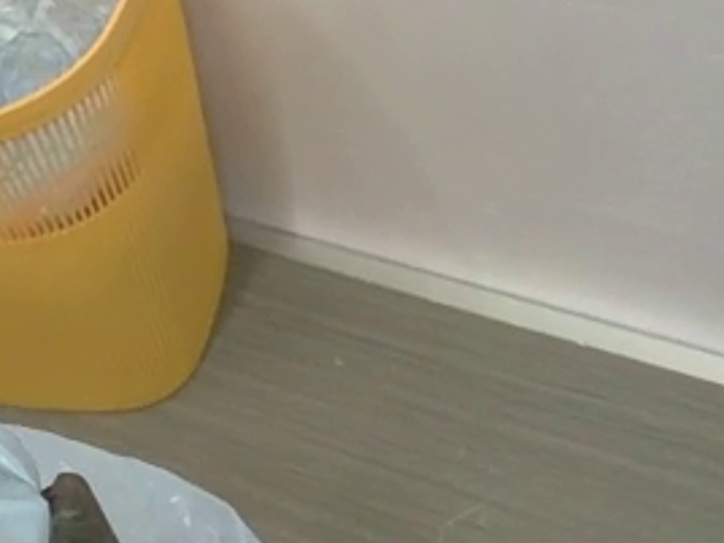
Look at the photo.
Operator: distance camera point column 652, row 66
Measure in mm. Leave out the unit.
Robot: 676
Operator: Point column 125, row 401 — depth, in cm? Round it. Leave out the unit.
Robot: 81
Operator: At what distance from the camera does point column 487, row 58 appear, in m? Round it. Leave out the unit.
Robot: 0.72
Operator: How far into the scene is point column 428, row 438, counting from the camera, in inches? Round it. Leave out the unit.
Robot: 31
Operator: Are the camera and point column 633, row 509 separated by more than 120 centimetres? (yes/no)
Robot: No.
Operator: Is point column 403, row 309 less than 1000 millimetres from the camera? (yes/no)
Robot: Yes.
